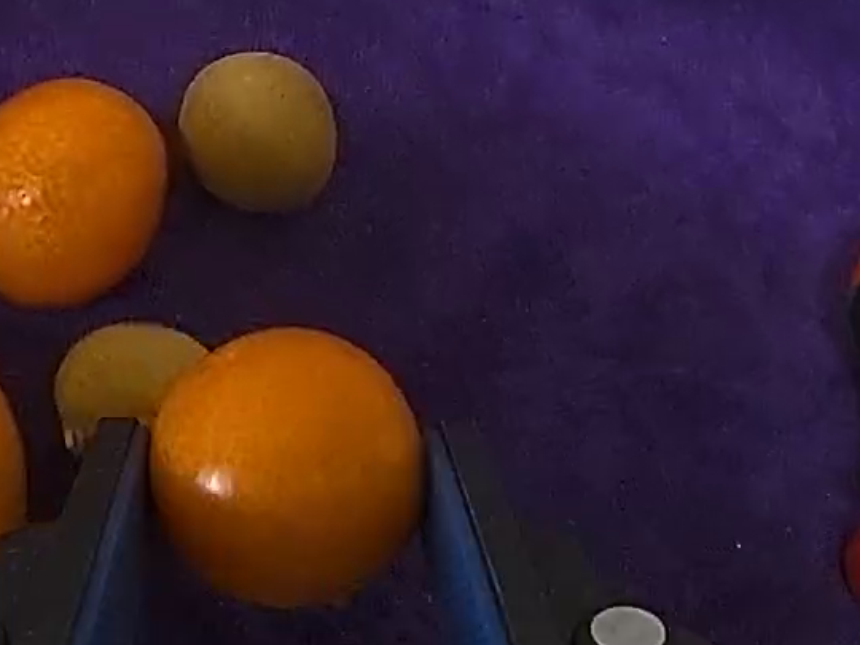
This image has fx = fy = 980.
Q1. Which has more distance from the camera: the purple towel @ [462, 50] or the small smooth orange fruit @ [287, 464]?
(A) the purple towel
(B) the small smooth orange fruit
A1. A

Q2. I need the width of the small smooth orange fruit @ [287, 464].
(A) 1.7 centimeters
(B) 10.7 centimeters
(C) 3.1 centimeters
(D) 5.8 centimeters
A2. C

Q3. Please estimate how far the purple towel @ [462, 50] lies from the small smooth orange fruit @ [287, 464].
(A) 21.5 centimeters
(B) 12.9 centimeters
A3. B

